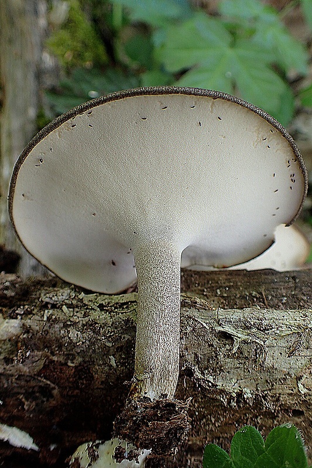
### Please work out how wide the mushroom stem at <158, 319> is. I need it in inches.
0.4 in

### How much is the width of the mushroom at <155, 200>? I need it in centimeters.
7.3 cm

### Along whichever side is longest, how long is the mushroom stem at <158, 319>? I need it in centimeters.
4.1 cm

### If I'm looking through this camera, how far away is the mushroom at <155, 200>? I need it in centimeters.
13.8 cm

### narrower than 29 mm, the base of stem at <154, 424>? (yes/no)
yes

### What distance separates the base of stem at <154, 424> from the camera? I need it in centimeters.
12.2 cm

